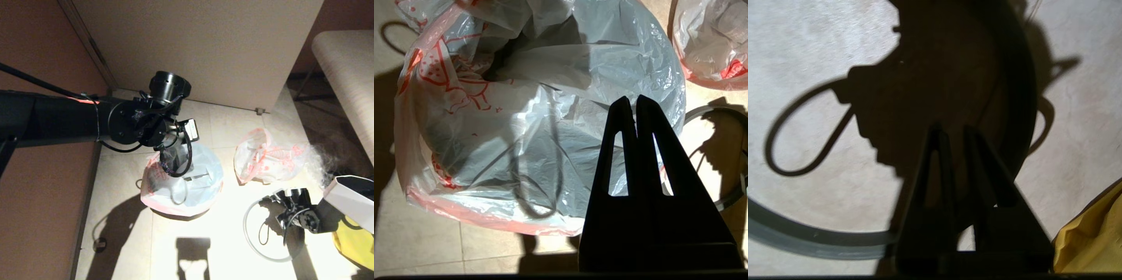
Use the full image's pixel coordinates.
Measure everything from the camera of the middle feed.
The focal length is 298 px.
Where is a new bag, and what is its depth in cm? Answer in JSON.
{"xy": [534, 102], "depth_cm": 34.8}
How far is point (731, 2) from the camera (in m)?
0.533
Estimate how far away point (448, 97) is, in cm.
26.8
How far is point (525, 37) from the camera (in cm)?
34.6
